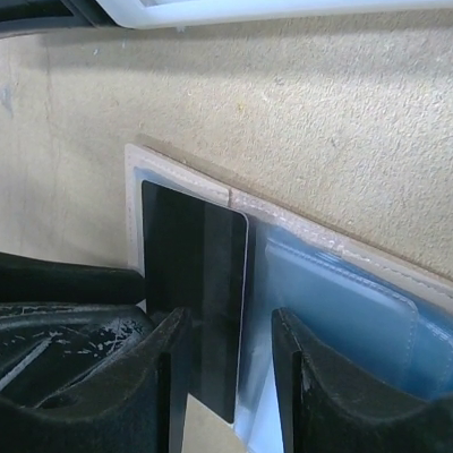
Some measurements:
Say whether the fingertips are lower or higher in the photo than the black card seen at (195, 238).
lower

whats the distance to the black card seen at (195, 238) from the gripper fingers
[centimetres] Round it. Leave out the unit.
3

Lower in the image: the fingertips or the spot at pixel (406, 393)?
the spot at pixel (406, 393)

